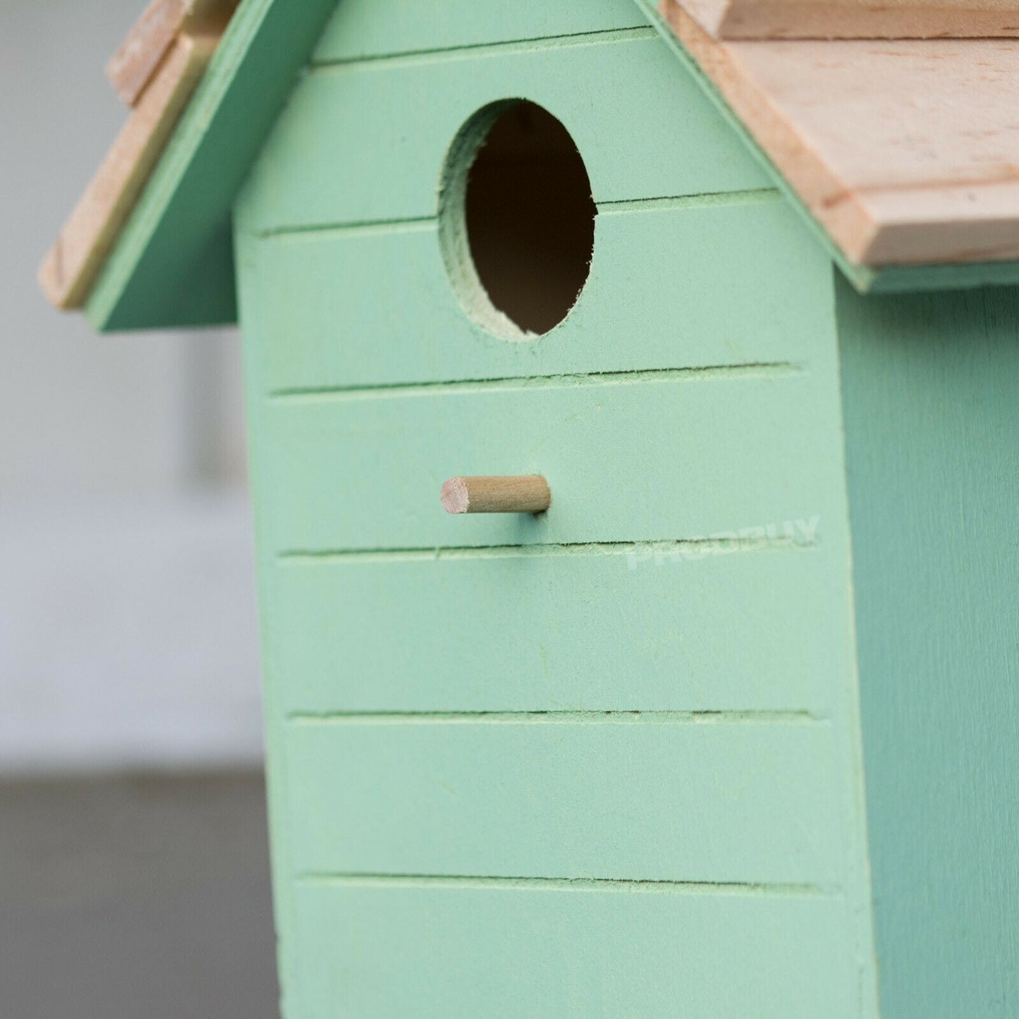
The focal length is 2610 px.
**Which would the camera see as farther away: the spot at (x=798, y=638) or the circular entrance hole at (x=517, y=218)?**
The circular entrance hole at (x=517, y=218).

**Which would the camera see as farther away: the spot at (x=757, y=259) or the spot at (x=192, y=261)?**
The spot at (x=192, y=261).

**I'd like the distance from the camera to the spot at (x=333, y=594). A rough figure will do.**
44 cm.

**What is the direct line distance between the circular entrance hole at (x=517, y=218) and the spot at (x=333, y=594)? A rough figure will do.**
10 cm.

**Not the pixel distance, the real one: how far is the spot at (x=757, y=259) from the spot at (x=798, y=638)? A rough figure will do.**
6 cm.

